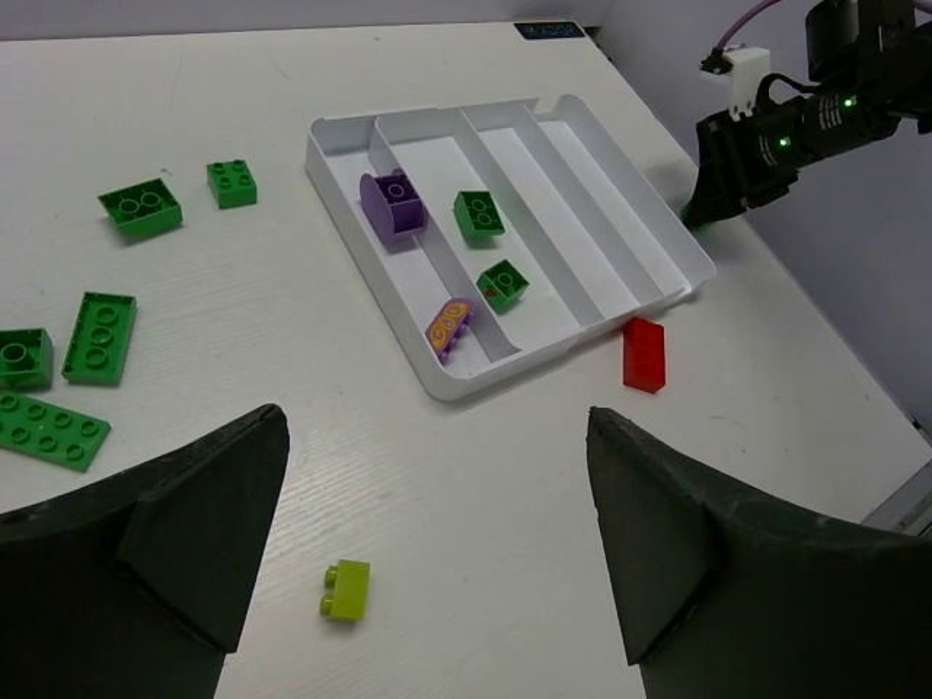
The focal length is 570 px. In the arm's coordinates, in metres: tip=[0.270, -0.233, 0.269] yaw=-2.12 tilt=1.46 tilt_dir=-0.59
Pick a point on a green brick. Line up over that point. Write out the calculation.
Green brick: at (98, 348)
Spot straight below the gripper: (316, 590)
Offset right in the image ≈ -0.164 m
Offset up in the image ≈ 0.138 m
Image right, in the arm's axes = (cos(yaw), sin(yaw)) = (cos(-2.12), sin(-2.12)) = (-0.522, -0.853)
Image up, in the arm's axes = (-sin(yaw), cos(yaw)) = (0.853, -0.522)
Move = offset right · image right + offset up · image up = -0.164 · (-0.522, -0.853) + 0.138 · (0.853, -0.522) = (0.203, 0.068) m
Target = tip + move = (0.270, -0.233) + (0.203, 0.068) = (0.473, -0.165) m
Length of the move = √(0.203² + 0.068²) = 0.214 m
Already lined up (within 0.02 m)? 0.214 ≥ 0.02, so no
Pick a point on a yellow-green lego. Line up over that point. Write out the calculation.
Yellow-green lego: at (347, 578)
Spot straight below the gripper: (316, 590)
Offset right in the image ≈ 0.015 m
Offset up in the image ≈ 0.003 m
Image right, in the arm's axes = (cos(yaw), sin(yaw)) = (cos(-2.12), sin(-2.12)) = (-0.522, -0.853)
Image up, in the arm's axes = (-sin(yaw), cos(yaw)) = (0.853, -0.522)
Move = offset right · image right + offset up · image up = 0.015 · (-0.522, -0.853) + 0.003 · (0.853, -0.522) = (-0.005, -0.014) m
Target = tip + move = (0.270, -0.233) + (-0.005, -0.014) = (0.265, -0.247) m
Length of the move = √((-0.005)² + (-0.014)²) = 0.015 m
Already lined up (within 0.02 m)? 0.015 < 0.02, so yes
